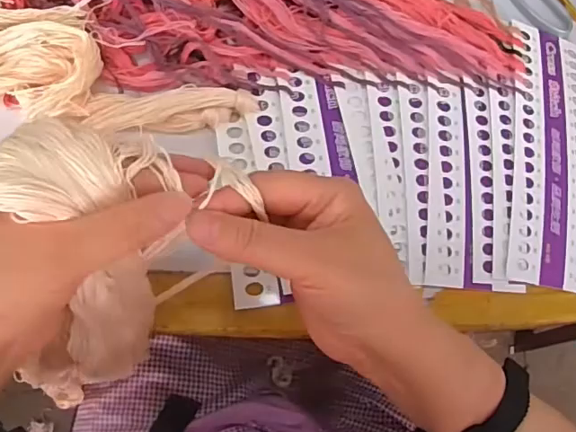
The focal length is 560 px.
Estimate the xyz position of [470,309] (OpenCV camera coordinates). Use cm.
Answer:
(13.2, 7.0, 38.1)

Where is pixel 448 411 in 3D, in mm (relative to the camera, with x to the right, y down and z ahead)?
(87, 104, 272)

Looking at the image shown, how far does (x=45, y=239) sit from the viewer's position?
222 mm

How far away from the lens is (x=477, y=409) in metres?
0.273

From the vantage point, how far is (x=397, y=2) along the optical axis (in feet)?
1.434

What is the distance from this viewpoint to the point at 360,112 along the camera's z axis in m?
0.425

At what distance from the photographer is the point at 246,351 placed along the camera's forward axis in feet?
1.869

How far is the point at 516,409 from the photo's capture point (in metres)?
0.283

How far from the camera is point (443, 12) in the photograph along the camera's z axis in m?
0.439

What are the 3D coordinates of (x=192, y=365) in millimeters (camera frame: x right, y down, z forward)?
(-89, 148, 525)

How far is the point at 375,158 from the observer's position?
41.3cm

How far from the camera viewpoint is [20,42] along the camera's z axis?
1.274ft
